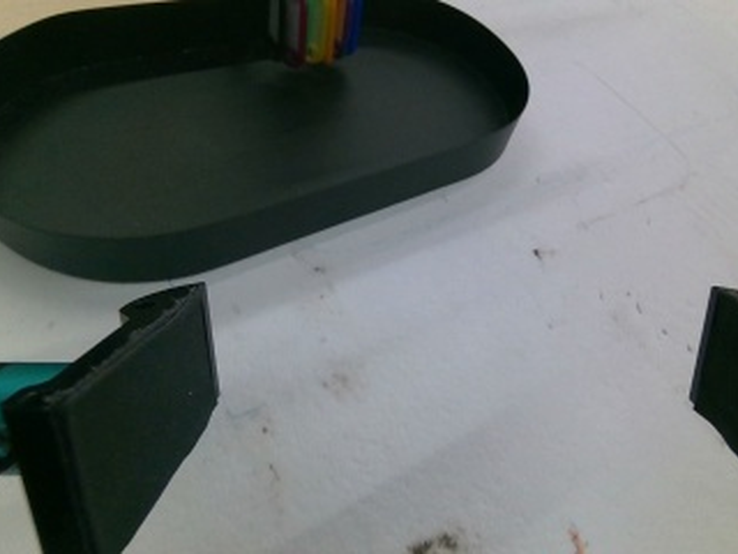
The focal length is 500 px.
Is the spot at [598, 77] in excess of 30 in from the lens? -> no
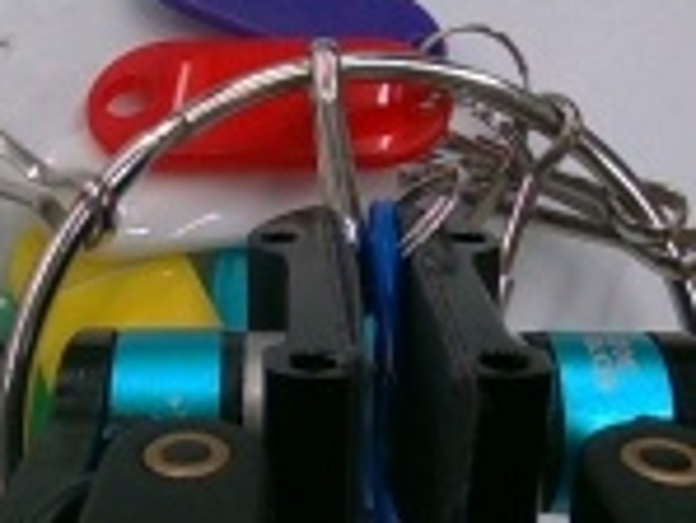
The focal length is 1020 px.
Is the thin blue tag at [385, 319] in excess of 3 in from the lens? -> yes
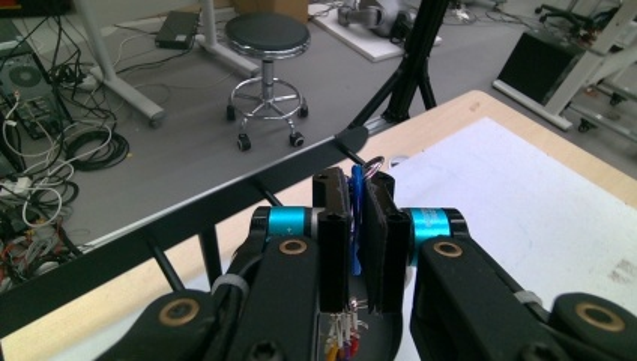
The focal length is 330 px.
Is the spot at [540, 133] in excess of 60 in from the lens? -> no
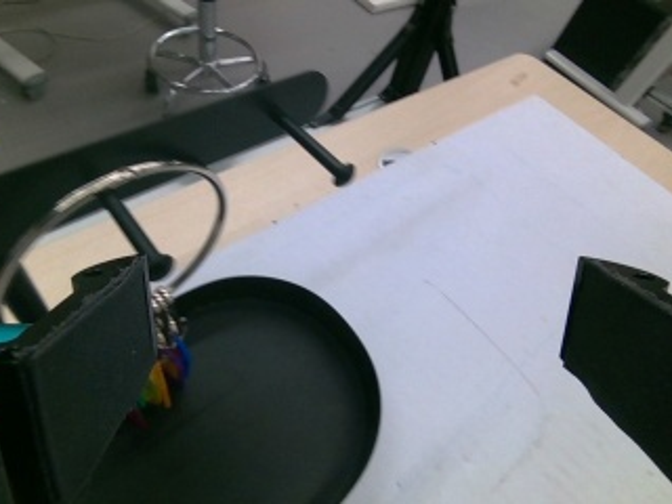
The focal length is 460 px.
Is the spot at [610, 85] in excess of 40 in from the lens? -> yes
